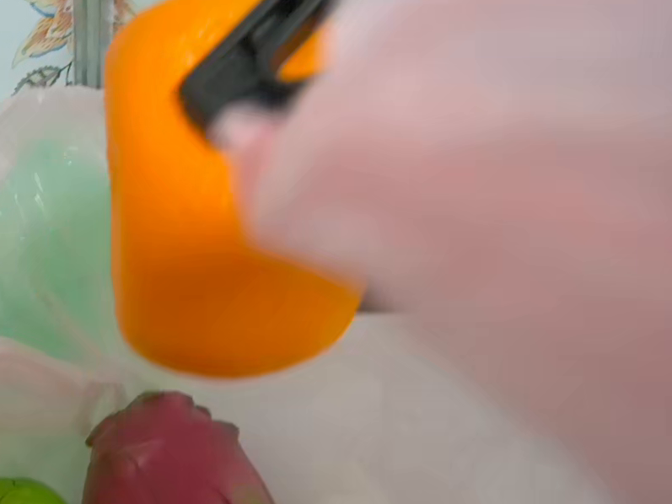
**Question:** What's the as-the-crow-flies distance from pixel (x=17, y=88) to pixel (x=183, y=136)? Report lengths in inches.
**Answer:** I'd say 28.1 inches.

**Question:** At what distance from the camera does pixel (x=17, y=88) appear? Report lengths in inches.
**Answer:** It's 26.2 inches away.

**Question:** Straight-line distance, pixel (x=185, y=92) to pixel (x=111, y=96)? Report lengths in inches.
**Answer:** Somewhere around 0.6 inches.

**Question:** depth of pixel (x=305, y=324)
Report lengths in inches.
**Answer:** 4.4 inches.

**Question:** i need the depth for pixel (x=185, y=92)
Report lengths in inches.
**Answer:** Looks like 3.9 inches.

